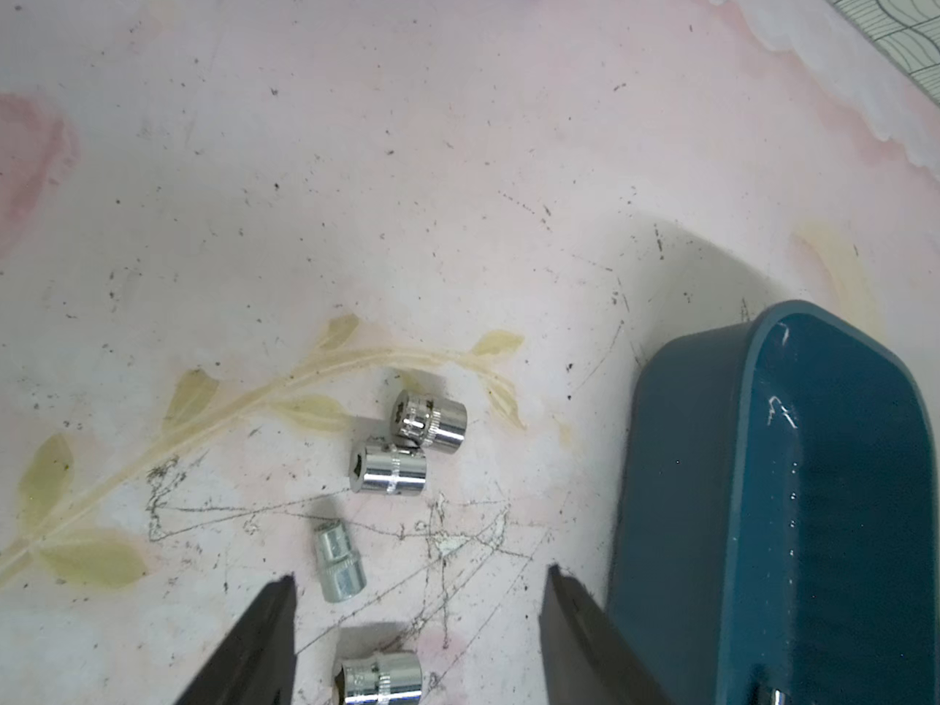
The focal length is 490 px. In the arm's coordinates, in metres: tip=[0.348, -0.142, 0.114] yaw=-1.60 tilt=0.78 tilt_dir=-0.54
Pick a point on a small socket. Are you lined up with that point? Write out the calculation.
Small socket: at (428, 419)
Spot straight below the gripper: (305, 525)
Error right in the image ≈ 0.041 m
Error up in the image ≈ 0.036 m
Image right, in the arm's axes = (cos(yaw), sin(yaw)) = (cos(-1.60), sin(-1.60)) = (-0.029, -1.000)
Image up, in the arm's axes = (-sin(yaw), cos(yaw)) = (1.000, -0.029)
Move = error right × image right + error up × image up = 0.041 × (-0.029, -1.000) + 0.036 × (1.000, -0.029) = (0.035, -0.042) m
Goal = tip + move = (0.348, -0.142) + (0.035, -0.042) = (0.383, -0.184) m
Length of the move = √(0.035² + (-0.042)²) = 0.055 m
Lined up (within 0.02 m)? 0.055 ≥ 0.02, so no
